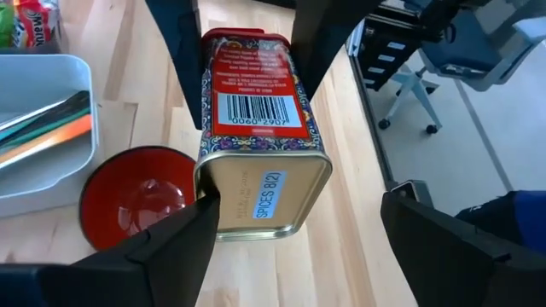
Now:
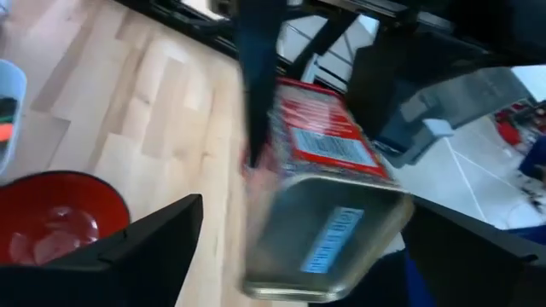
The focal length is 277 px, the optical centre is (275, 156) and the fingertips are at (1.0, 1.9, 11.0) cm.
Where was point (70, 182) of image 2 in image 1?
[149, 157]
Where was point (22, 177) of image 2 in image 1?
[109, 159]
